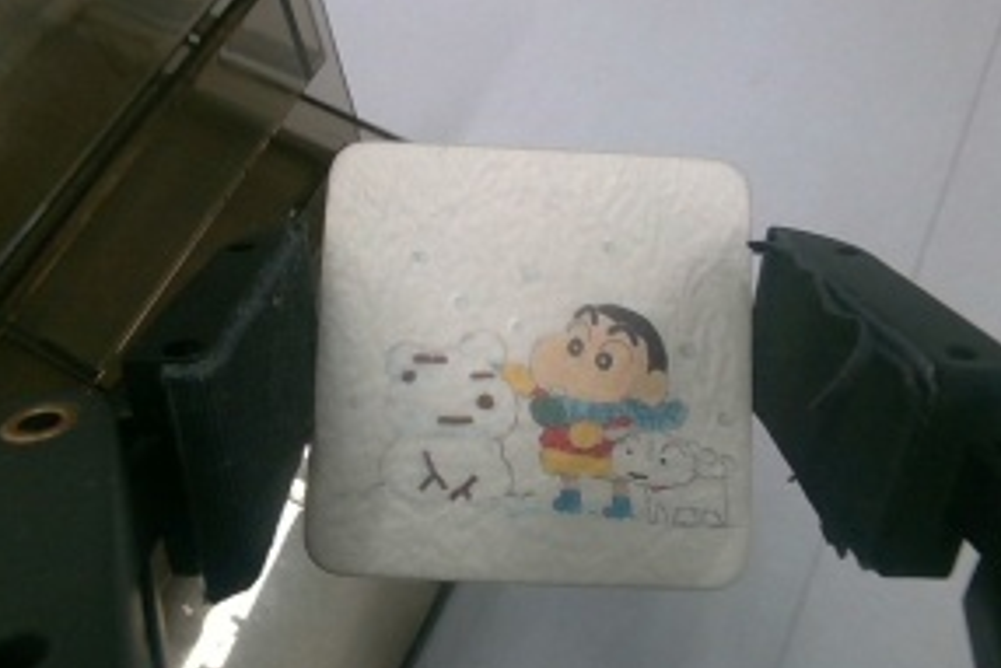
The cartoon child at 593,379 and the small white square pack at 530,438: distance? about 1.0 centimetres
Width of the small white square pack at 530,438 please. about 5.1 centimetres
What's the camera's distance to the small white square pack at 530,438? about 8.9 centimetres
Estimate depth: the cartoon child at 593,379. about 9.0 centimetres
